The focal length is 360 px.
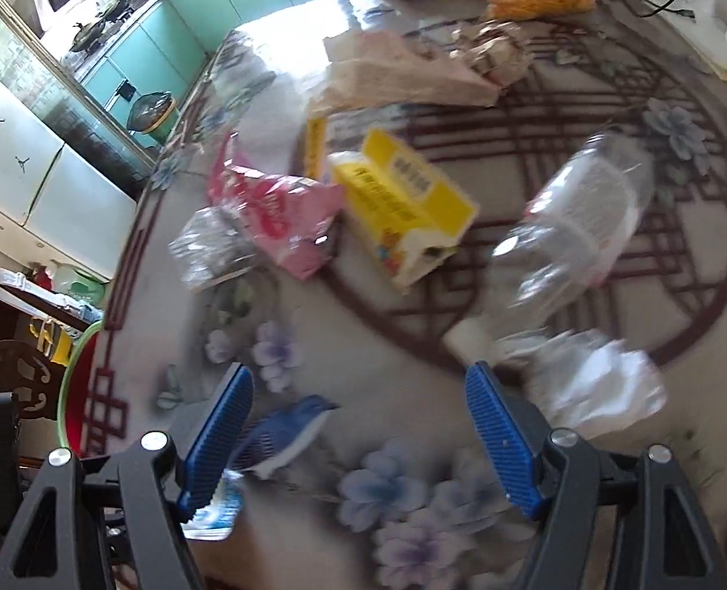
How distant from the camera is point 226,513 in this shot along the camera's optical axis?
0.20m

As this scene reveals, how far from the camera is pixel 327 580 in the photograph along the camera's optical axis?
178 millimetres

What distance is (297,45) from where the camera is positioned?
0.42m

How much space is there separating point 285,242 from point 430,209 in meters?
0.11

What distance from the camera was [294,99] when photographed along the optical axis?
1.179 feet

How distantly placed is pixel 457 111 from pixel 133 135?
199.5 centimetres

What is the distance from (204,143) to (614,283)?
1.465 ft

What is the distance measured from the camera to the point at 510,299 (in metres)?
0.18

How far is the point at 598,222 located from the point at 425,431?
0.15 meters

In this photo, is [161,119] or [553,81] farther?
[161,119]

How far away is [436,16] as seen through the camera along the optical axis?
0.36 m

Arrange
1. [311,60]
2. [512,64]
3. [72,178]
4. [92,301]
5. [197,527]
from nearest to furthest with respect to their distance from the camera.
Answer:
[197,527]
[512,64]
[311,60]
[72,178]
[92,301]

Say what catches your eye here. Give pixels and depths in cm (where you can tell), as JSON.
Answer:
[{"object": "clear plastic bottle", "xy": [573, 224]}, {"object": "yellow box", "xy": [404, 200], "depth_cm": 22.9}, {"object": "white crumpled tissue", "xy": [597, 381], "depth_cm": 13.7}, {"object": "pink wrapper", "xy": [276, 212], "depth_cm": 26.3}]

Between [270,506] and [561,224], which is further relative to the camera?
[270,506]

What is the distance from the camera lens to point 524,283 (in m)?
0.17

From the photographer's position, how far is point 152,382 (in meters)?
0.28

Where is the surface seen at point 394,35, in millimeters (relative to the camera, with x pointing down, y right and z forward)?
(-175, 21, 197)

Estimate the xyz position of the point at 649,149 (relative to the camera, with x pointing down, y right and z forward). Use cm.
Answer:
(-11.8, 24.1, 21.2)
